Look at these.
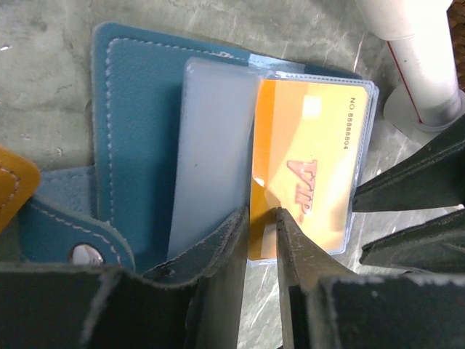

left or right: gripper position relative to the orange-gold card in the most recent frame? left
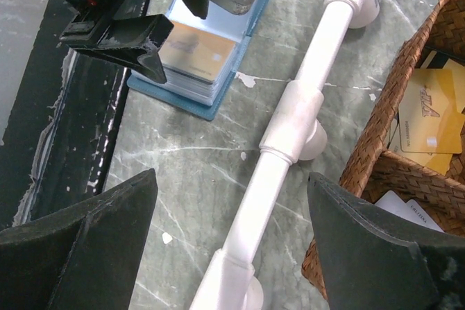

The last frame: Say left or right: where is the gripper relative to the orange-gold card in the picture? left
